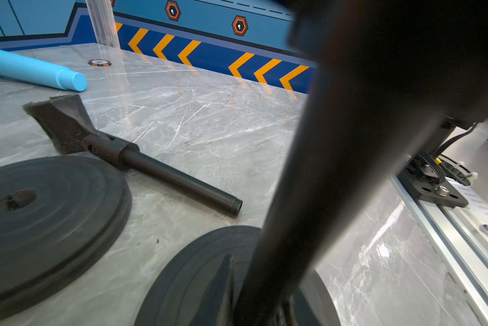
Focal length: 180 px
Q: From the wrist cam's point of view, where is the clip-ended pole at (174, 175) relative to the gripper's aim, horizontally and vertically (centimetres)?
A: 7.1 left, 0.4 up
Q: In gripper-forward terms, how far away is the clip-ended pole at (174, 175) from the tips (centimetres)? Digits only.
A: 7.5
